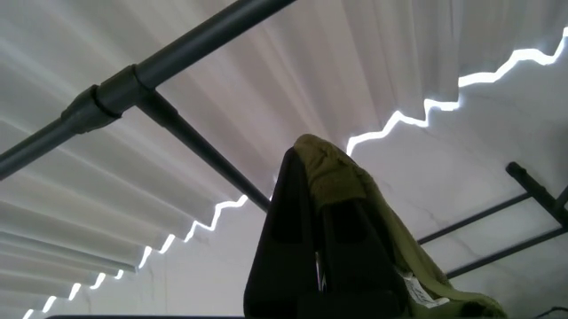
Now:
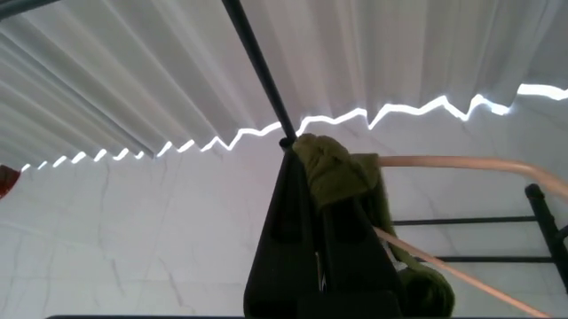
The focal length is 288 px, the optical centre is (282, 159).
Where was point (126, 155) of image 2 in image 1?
[104, 280]
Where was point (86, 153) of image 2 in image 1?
[57, 296]
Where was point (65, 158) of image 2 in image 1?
[32, 311]
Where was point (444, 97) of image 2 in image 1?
[398, 111]
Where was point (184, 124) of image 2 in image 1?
[157, 222]
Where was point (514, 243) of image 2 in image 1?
[523, 225]
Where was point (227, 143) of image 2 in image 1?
[208, 224]
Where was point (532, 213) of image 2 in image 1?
[523, 191]
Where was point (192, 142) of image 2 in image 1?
[172, 236]
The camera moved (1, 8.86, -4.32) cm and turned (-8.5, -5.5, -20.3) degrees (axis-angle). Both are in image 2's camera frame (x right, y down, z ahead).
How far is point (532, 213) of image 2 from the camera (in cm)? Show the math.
Match in image 1: (523, 191)
Lens distortion: small
Corrected for the turn = (523, 191) rotated by (8.5, 5.5, 20.3) degrees = (545, 241)
Parallax in y = 241 - 213 = 28 px
Pixels from centre = 241 - 159 = 82 px
Depth = (focal length × move down - pixels from centre × move ahead) / parallax = (288 × 8.86 - 82 × (-4.32)) / 28 = (2551.68 - (-354.24)) / 28 = 2905.92 / 28 = 103.8 cm
